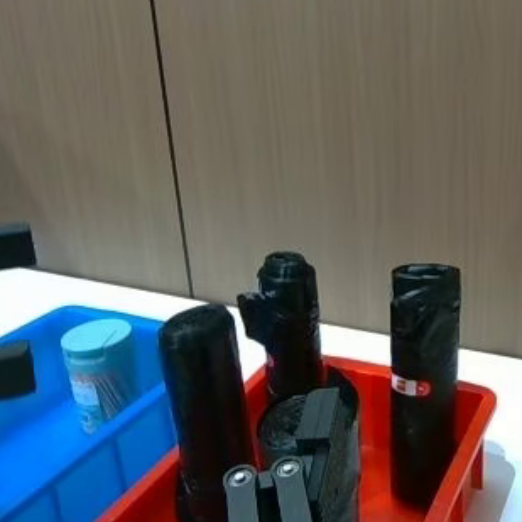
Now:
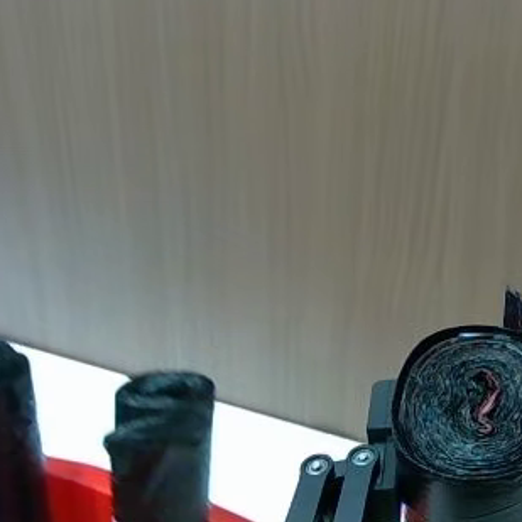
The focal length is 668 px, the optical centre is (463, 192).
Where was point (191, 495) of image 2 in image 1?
[450, 355]
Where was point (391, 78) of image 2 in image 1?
out of view
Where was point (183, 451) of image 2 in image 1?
[446, 316]
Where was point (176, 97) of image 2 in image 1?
[372, 78]
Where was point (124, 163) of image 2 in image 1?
[325, 138]
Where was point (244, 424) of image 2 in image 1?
hidden
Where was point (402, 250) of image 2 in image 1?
out of view
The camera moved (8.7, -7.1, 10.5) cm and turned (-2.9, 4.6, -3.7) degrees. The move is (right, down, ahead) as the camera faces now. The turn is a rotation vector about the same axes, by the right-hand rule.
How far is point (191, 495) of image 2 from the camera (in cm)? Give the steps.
In image 1: (450, 355)
Lens distortion: small
With the camera's turn undone = (450, 355) rotated by (2.9, -4.6, 3.7) degrees = (387, 317)
Parallax in x = 387 − 191 = 196 px
Pixels from centre = 387 − 463 = -76 px
Depth = (focal length × move right − pixels from centre × move ahead) / parallax = (668 × 8.7 − (-76) × 10.5) / 196 = (5811.6 − (-798)) / 196 = 6609.6 / 196 = 33.7 cm
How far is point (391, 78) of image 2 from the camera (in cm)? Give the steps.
In image 1: out of view, so can't triangulate
Estimated depth ≈ 43.4 cm
